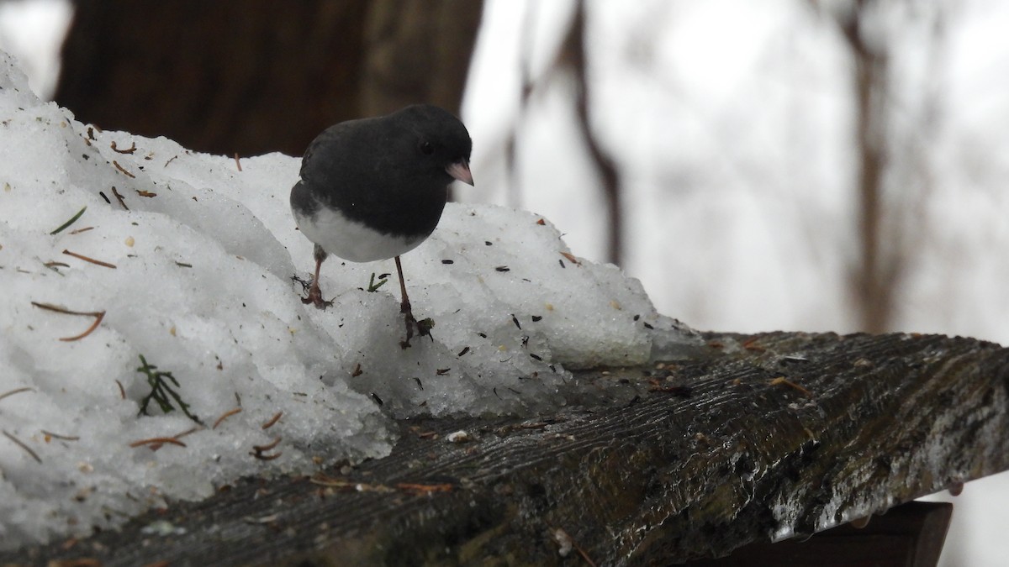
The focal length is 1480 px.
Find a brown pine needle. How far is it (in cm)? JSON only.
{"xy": [81, 312], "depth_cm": 51.6}
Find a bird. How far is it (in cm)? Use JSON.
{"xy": [379, 189], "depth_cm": 61.3}
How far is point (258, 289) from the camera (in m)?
0.58
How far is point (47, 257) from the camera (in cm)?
54.0
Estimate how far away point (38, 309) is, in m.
0.52
